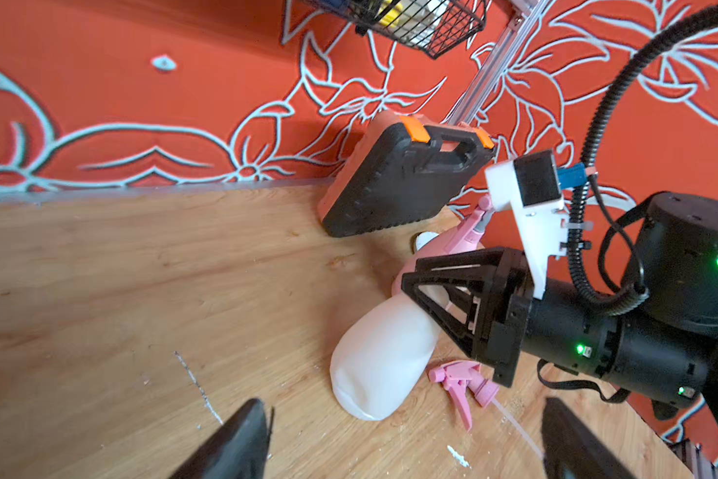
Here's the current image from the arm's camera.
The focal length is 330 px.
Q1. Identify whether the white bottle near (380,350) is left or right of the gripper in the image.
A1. Relative to my fingers, the white bottle near (380,350) is on my left.

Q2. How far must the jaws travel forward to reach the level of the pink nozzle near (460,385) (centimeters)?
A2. The approach-axis offset between the TCP and the pink nozzle near (460,385) is 21.4 cm.

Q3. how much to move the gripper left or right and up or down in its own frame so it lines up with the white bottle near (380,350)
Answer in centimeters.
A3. To center the white bottle near (380,350) on the tool axis, the gripper moves 2.4 cm to the left and 13.6 cm down.

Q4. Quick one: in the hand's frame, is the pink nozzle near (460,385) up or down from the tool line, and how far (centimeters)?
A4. The up/down move of the end effector in its own frame that lines it up with the pink nozzle near (460,385) is 25.4 cm down.

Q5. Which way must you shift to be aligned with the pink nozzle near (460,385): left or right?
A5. Horizontally, the pink nozzle near (460,385) is offset from the gripper to the right.

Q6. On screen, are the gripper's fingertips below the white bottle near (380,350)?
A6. Yes.

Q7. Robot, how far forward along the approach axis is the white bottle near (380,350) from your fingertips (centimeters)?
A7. The forward distance from the fingertips along the gripper's pointing direction to the white bottle near (380,350) is 15.3 cm.

